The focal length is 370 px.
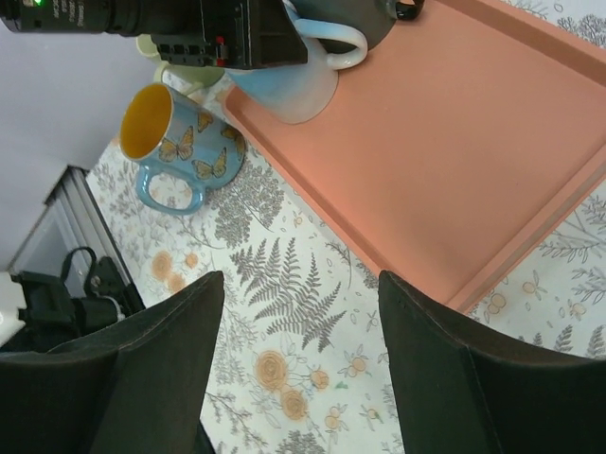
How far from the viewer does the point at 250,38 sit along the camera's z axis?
0.254 metres

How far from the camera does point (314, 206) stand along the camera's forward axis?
0.350m

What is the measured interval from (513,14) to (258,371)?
39.6cm

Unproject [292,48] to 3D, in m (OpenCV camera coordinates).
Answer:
(-0.009, -0.150, 0.304)

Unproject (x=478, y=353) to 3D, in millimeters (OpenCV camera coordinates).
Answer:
(32, 23, 68)

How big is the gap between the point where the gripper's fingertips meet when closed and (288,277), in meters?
0.247

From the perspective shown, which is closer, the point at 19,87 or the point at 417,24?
the point at 417,24

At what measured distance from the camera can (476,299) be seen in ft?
0.941

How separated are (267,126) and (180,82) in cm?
21.0

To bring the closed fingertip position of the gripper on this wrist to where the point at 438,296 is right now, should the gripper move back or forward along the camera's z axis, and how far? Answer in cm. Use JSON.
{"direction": "forward", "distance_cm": 15.1}

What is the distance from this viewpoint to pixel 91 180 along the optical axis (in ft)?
2.043

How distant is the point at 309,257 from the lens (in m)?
0.386

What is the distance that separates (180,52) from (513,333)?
1.111 feet

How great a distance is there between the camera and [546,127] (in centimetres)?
28.1

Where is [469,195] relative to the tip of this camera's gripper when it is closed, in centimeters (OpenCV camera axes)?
(13.7, -4.8, 15.3)

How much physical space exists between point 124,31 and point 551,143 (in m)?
0.314

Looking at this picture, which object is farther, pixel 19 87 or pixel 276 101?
pixel 19 87

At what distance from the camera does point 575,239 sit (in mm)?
274

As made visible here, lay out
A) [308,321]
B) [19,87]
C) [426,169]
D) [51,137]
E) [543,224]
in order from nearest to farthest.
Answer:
[543,224] → [426,169] → [308,321] → [19,87] → [51,137]

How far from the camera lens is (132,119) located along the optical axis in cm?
40.1

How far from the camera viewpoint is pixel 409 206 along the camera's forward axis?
0.326 m

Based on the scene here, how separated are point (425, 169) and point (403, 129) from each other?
1.79 inches

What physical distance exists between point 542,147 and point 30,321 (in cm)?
50.6

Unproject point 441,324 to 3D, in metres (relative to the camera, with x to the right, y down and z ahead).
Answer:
(0.033, 0.023, 0.089)

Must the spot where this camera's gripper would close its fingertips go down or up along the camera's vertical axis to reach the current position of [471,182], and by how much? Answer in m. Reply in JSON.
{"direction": "up", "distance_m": 0.059}

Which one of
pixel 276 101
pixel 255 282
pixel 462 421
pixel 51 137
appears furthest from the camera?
pixel 51 137

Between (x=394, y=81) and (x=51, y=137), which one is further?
(x=51, y=137)
